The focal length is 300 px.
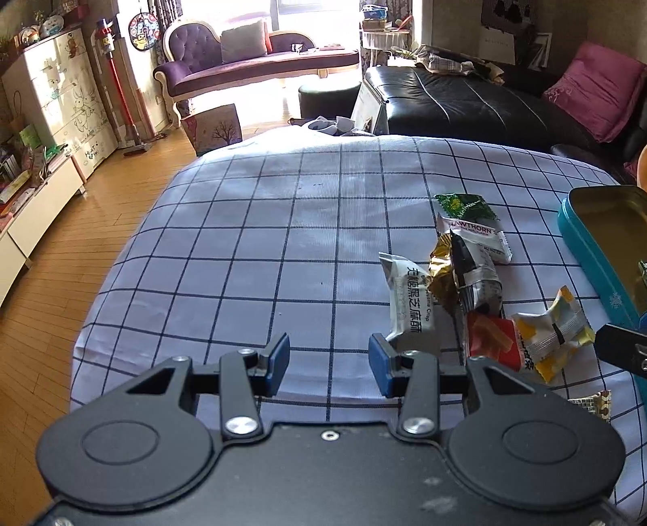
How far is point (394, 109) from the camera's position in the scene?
1.049 meters

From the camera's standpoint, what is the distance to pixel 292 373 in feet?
0.588

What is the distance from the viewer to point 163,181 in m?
1.568

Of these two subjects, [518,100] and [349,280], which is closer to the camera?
[349,280]

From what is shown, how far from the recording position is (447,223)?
231mm

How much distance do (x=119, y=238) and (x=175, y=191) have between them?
1.305m

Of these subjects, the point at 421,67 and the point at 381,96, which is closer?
the point at 381,96

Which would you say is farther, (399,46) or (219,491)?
(399,46)

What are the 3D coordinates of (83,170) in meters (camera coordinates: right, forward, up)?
(-1.952, 1.670, 0.753)

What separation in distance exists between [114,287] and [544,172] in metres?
0.489

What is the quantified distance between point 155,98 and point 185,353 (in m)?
2.668

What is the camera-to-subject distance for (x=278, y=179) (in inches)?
11.67

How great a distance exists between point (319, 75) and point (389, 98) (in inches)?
44.63

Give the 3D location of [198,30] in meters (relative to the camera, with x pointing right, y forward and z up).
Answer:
(-1.157, 1.823, 2.032)

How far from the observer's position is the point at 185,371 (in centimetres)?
8.0

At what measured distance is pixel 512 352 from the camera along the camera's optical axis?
0.163 meters

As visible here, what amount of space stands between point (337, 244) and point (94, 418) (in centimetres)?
21.1

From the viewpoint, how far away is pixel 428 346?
0.562ft

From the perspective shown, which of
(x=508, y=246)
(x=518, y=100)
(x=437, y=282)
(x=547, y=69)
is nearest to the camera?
(x=437, y=282)

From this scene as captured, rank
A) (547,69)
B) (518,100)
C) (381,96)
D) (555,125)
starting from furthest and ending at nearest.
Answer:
(547,69), (518,100), (555,125), (381,96)

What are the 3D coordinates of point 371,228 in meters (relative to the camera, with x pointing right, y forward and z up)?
(0.032, 0.252, 0.032)

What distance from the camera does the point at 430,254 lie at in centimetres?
21.5

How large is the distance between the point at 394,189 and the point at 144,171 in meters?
2.043
